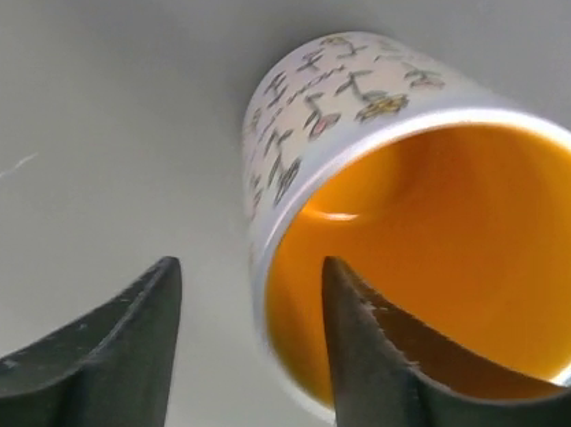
Locate the orange-lined mug and estimate the distance from the camera (inches).
(436, 233), 8 inches
Point (319, 338) is how far from the camera (inches)? A rough figure will do.
Maybe 6 inches.
Is it the case that point (56, 218) is closer to the camera than point (473, 249)?
No.
